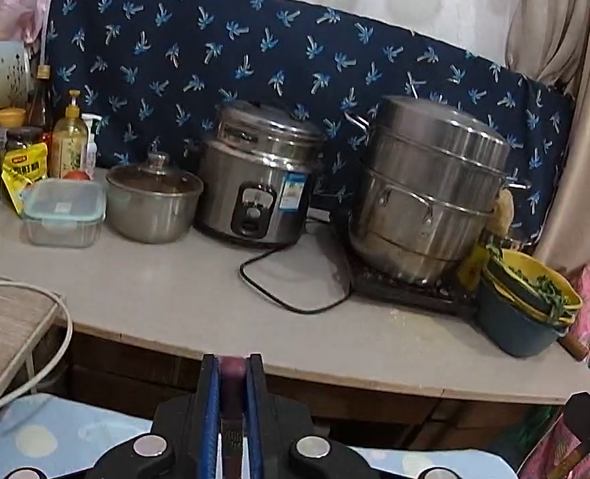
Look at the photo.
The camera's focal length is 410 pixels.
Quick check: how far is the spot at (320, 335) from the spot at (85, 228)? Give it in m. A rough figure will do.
0.42 m
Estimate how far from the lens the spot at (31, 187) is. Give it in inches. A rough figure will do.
28 in
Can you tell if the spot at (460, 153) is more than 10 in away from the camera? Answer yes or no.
yes
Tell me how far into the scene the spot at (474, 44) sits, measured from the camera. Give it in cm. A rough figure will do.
103 cm
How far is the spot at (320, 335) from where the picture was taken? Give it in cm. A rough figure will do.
62 cm
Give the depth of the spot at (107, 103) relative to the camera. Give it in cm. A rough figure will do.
96 cm
